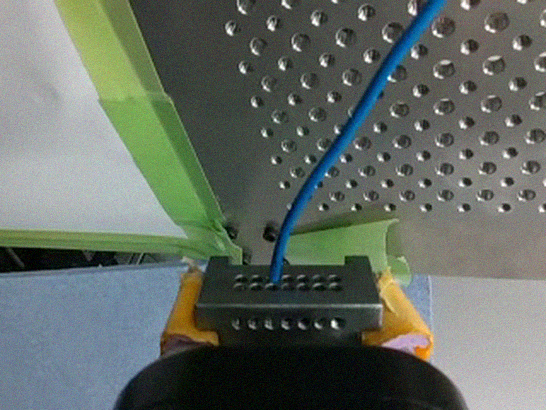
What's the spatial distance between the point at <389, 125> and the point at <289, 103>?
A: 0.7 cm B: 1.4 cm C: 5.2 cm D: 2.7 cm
C

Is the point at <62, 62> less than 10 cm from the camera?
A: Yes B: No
B

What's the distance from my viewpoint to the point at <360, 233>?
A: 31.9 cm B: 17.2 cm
A

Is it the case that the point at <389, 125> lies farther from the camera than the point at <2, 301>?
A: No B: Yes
A

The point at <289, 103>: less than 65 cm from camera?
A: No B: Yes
B

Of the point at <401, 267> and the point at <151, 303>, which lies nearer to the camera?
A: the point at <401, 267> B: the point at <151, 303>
A

